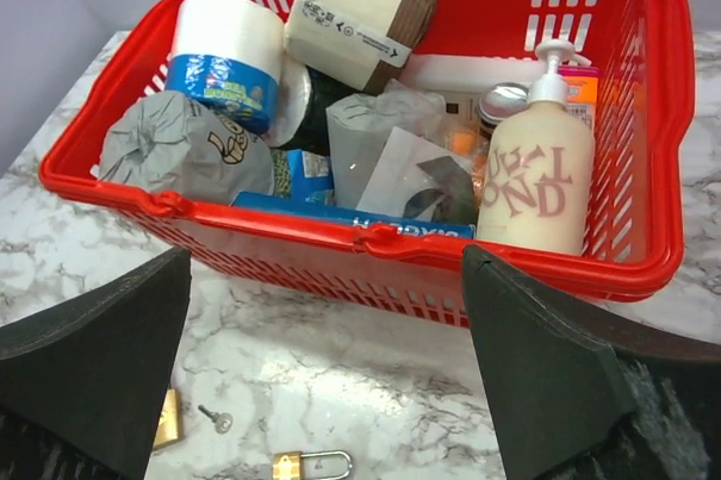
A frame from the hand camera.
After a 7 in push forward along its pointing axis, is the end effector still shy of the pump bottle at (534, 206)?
No

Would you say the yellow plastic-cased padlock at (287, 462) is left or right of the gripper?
Left

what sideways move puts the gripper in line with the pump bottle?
Right: 6 in

